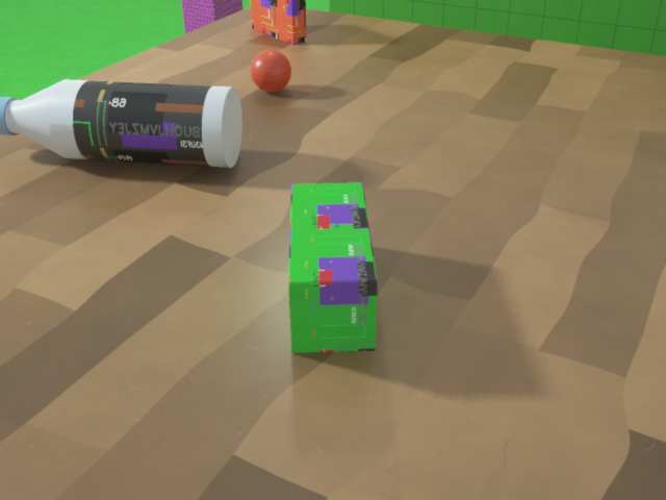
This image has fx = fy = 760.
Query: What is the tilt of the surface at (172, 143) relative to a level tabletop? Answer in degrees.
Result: 87 degrees
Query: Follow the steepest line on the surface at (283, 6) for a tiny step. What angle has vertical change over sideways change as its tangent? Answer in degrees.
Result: 90 degrees
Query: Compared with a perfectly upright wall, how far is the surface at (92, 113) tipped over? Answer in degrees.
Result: 34 degrees
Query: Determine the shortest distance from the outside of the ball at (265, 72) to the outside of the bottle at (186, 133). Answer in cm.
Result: 12 cm
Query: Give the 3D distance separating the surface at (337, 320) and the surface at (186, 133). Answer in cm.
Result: 24 cm
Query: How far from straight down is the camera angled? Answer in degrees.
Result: 58 degrees
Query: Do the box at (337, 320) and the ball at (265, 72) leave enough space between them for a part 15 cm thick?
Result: Yep
